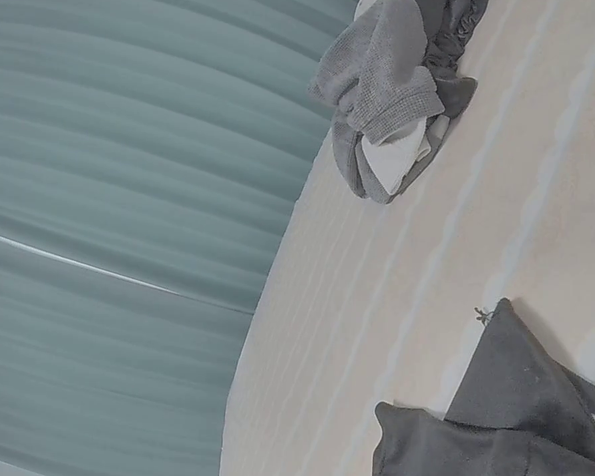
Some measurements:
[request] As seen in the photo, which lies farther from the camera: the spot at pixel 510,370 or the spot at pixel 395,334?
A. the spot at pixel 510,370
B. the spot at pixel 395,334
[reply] B
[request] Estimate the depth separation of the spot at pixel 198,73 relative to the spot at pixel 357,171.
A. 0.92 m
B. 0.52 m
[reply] A
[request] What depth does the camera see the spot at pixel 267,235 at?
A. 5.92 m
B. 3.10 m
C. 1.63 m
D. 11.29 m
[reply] C
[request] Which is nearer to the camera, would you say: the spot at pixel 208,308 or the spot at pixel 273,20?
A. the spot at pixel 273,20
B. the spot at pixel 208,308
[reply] A
